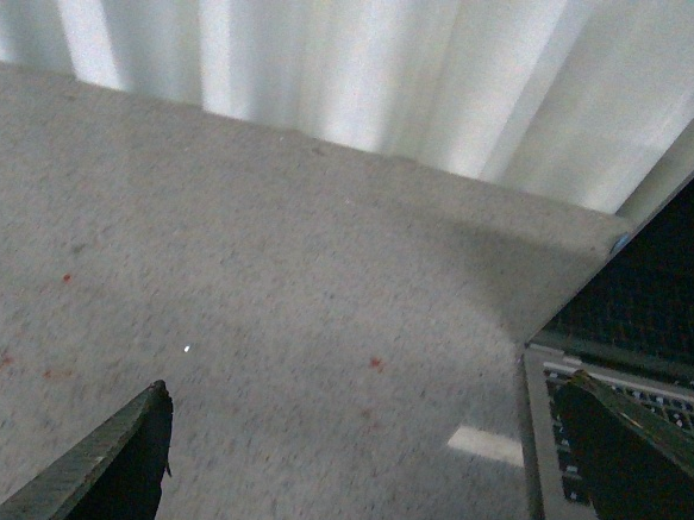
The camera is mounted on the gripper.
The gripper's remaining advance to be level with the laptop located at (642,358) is 0.203 m.
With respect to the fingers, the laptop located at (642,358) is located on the right.
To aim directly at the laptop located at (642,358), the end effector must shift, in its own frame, down.
